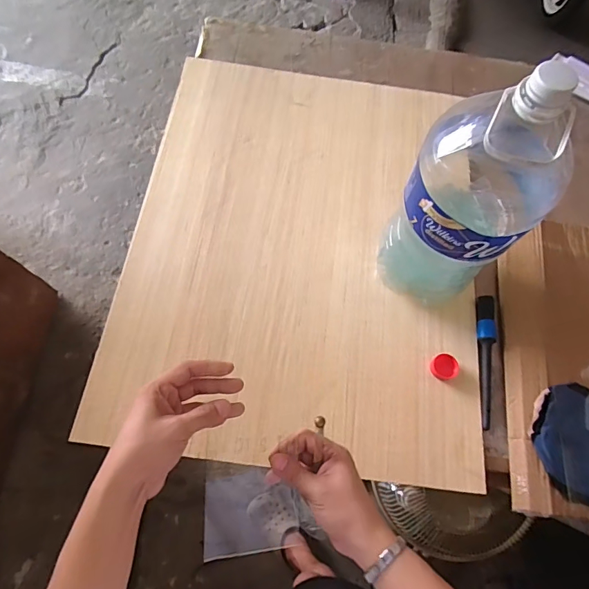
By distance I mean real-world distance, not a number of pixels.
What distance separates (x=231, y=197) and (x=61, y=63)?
1.675 metres

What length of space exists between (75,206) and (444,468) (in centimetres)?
154.8

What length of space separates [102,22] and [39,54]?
0.341 m

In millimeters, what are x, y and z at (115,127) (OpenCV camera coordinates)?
(-748, -696, 1781)

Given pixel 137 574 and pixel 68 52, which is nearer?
pixel 137 574

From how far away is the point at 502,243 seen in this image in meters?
0.506

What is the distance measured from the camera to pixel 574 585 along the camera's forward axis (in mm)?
1142

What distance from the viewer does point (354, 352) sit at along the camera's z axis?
27.16 inches

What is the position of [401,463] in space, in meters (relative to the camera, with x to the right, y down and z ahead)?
(0.157, 0.247, 0.624)

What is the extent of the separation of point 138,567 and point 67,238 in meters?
1.094

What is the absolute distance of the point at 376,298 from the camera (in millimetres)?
730

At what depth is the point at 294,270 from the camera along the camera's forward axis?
2.425 feet

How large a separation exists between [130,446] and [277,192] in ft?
1.781

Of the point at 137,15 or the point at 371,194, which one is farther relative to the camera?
the point at 137,15

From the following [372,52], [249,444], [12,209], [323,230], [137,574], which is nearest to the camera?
[249,444]

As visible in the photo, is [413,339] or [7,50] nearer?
[413,339]

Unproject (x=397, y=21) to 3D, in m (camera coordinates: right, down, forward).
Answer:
(0.526, -1.401, 2.186)

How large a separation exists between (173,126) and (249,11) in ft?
5.536

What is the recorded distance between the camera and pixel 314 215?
78.5 centimetres

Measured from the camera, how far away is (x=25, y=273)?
4.274 feet

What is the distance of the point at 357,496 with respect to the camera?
422 mm

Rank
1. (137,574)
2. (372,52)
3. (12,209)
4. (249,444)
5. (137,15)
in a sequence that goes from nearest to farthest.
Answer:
(249,444) < (372,52) < (137,574) < (12,209) < (137,15)

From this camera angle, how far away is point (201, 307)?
2.311ft
